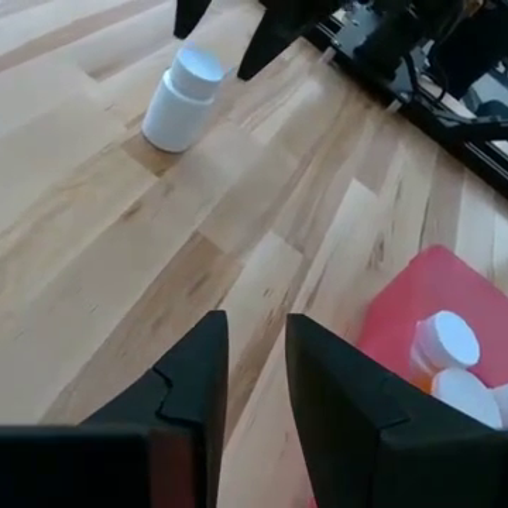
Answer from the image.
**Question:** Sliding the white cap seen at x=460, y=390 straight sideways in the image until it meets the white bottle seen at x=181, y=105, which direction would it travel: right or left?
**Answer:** left

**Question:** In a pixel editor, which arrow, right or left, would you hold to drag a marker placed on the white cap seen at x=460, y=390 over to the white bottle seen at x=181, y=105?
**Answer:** left

